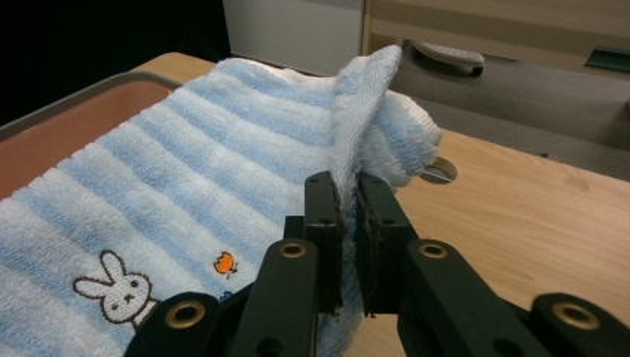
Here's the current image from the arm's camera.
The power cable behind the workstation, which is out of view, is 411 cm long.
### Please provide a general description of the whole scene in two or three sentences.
A black two-fingered gripper is pinching a folded part of a light blue and white striped towel decorated with an embroidered rabbit. The towel is spread over a wooden tabletop, with a reddish-brown surface bordered by a grey rim visible at the left. Grey and beige furniture or panels appear in the background.

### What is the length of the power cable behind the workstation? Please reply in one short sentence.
The power cable is 411 cm long.

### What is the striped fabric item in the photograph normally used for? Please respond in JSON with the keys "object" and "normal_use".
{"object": "towel", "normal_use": "drying or wiping the skin or other surfaces"}

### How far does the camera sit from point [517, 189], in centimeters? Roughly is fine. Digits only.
36

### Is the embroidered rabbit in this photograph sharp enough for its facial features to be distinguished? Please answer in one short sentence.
Yes, the rabbit's eyes and mouth can be clearly distinguished.

